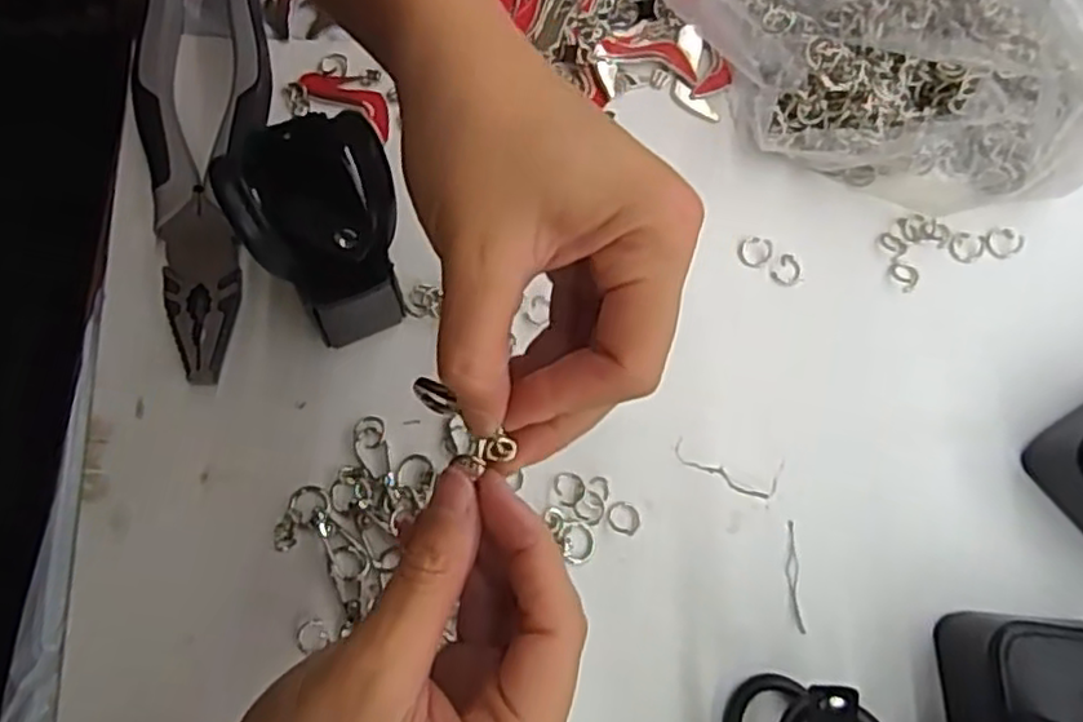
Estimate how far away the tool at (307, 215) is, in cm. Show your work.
Edges: (274, 124), (378, 333)
Actual span across the line of sight ~ 8.3 cm
Apparent span = sqrt((378 - 274)**2 + (333 - 124)**2) = 233 px
Focal length ~ 800 px
Distance from the camera = focal length * actual span / apparent span = 800 * 8.3 / 233 = 28.5 cm
